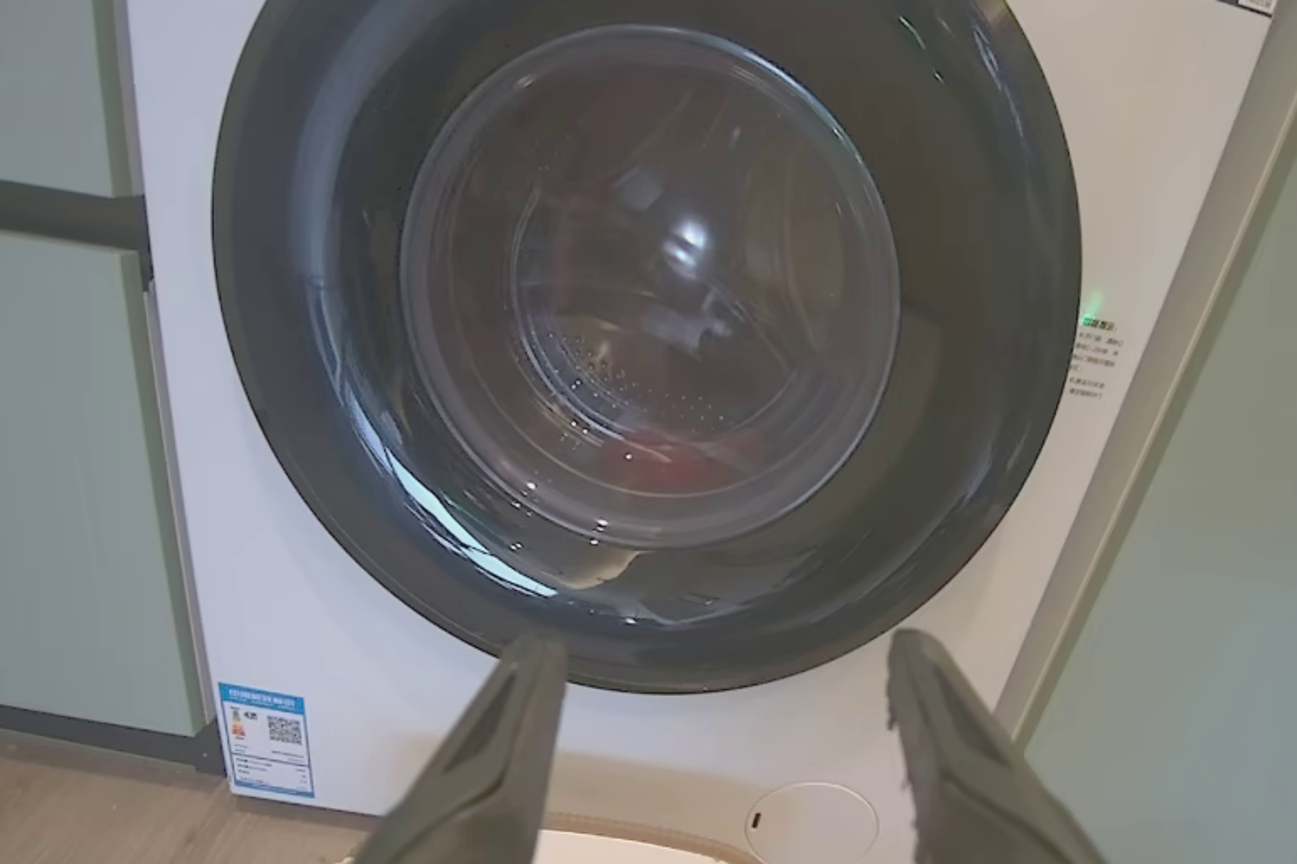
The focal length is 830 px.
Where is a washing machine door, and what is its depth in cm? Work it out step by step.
Position in the image: (644, 295)
Opposite edges: (229, 334), (1072, 334)
Apparent size = 1072 - 229 = 843 px
True size ≈ 49.4 cm
Distance from the camera = focal length × true size / apparent size = 830 × 49.4 / 843 = 48.6 cm
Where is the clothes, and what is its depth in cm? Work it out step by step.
Position in the image: (662, 469)
Opposite edges: (605, 462), (745, 462)
Apparent size = 745 - 605 = 140 px
True size ≈ 9.8 cm
Distance from the camera = focal length × true size / apparent size = 830 × 9.8 / 140 = 58.1 cm
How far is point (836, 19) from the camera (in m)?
0.419
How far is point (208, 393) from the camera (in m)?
0.535
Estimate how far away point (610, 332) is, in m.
0.540
